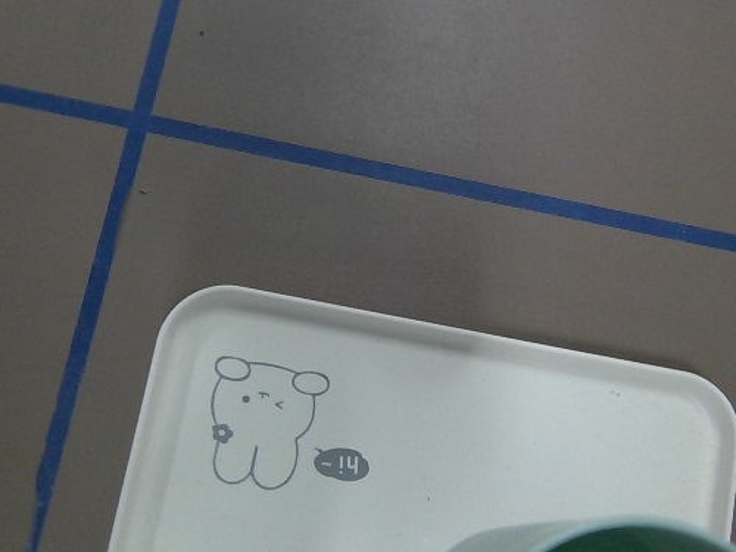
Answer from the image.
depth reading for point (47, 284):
36 cm
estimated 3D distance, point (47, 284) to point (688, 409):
35 cm
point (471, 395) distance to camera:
36 cm
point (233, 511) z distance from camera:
34 cm
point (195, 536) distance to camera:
34 cm
